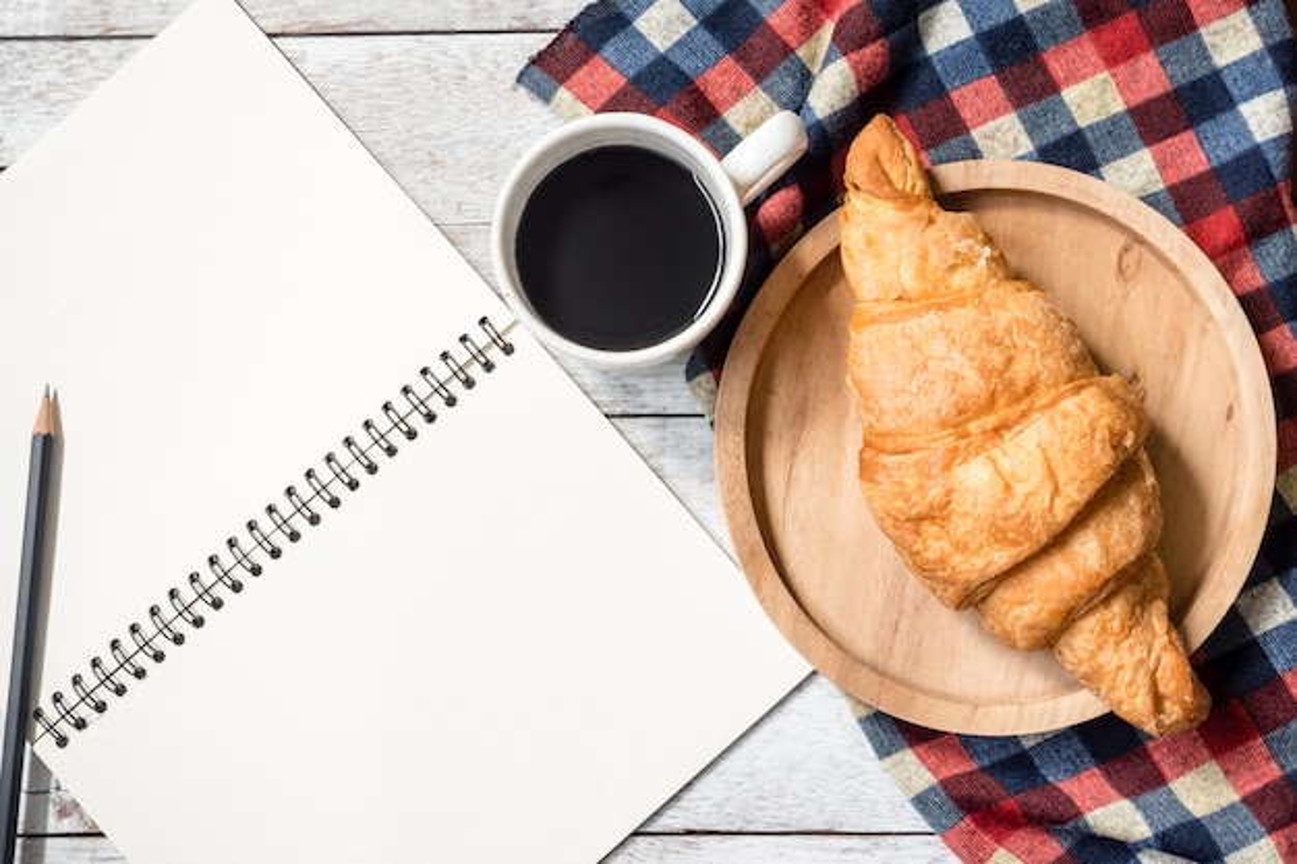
[request] Ignore everything else; how wide is the croissant? Roughly is fine.
[reply] about 3 in
[request] depth from camera for the round wooden plate
Roughly is fine.
[reply] about 23 in
[request] the round wooden plate, width
Roughly is fine.
[reply] about 7 in
[request] width of the white ceramic coffee cup? Roughly is fine.
[reply] about 3 in
[request] Is the spiral wire binding nearer to the camera than the croissant, or the other way round?
[reply] the croissant
